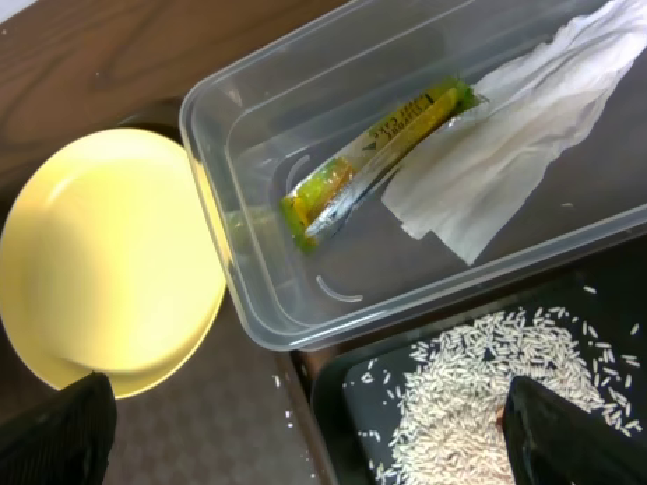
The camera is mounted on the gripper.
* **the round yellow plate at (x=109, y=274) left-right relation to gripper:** left
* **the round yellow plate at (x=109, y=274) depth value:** 0.33 m
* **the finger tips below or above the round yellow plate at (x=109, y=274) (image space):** below
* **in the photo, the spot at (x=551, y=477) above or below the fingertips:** below
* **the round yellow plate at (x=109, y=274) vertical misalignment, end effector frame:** down: 0.08 m
